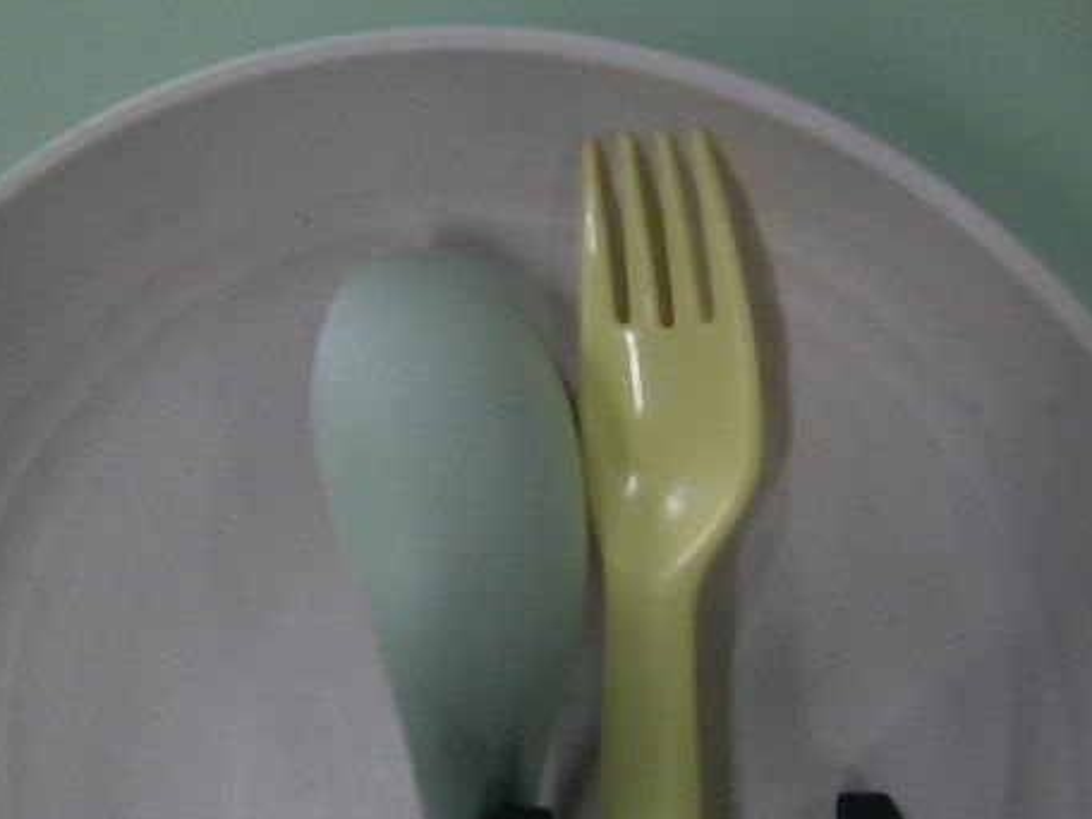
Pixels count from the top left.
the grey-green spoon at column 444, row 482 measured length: 7.4 centimeters
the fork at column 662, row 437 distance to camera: 14.7 centimeters
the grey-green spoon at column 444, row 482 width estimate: 3.1 centimeters
